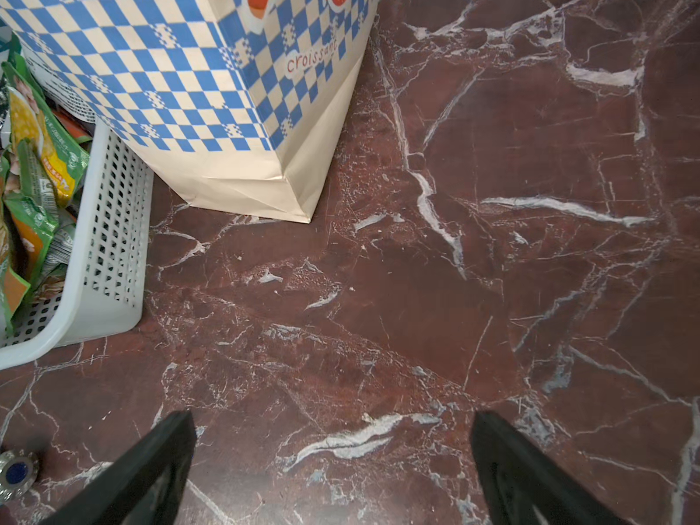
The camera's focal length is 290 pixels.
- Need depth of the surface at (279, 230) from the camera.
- Somewhere near 31.0 centimetres.
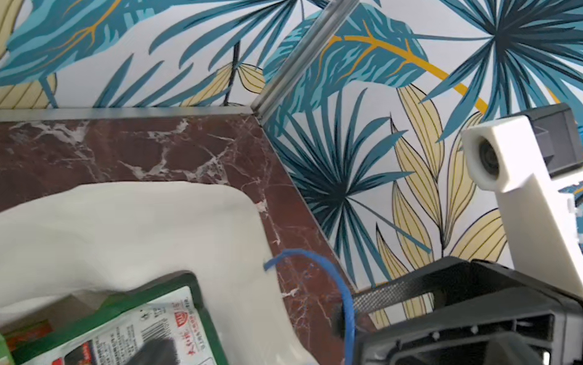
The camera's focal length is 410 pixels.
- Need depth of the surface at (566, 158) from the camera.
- Somewhere near 18.2 centimetres.
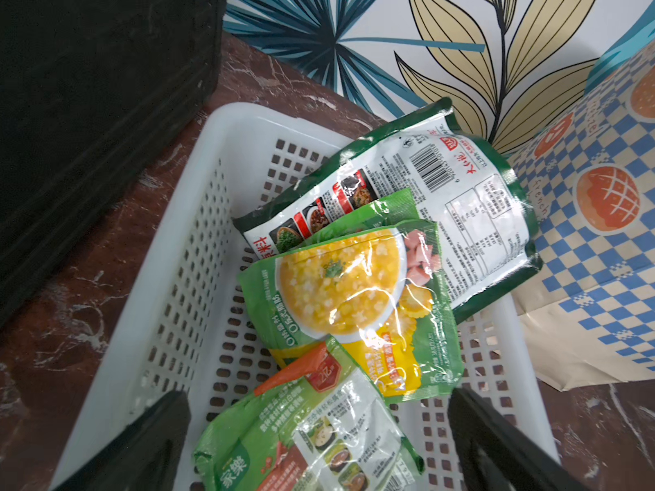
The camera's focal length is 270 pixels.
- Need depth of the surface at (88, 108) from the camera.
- Somewhere near 16.1 centimetres.
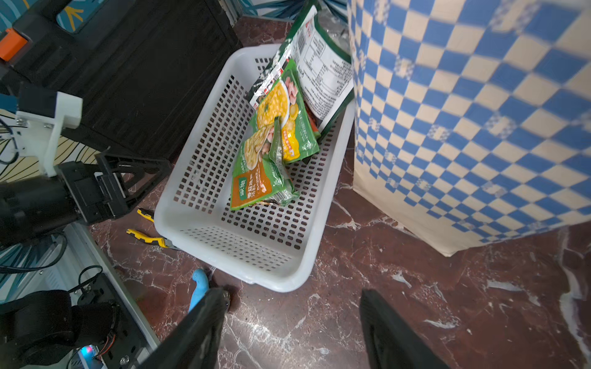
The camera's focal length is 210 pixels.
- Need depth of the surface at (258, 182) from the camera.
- Somewhere near 34.1 centimetres.
